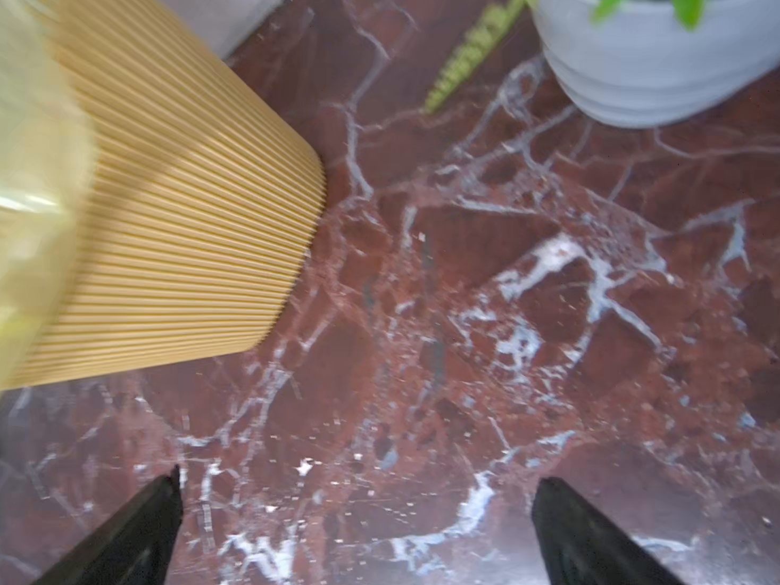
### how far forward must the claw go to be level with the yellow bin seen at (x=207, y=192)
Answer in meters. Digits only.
0.146

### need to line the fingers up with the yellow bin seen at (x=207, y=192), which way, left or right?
left

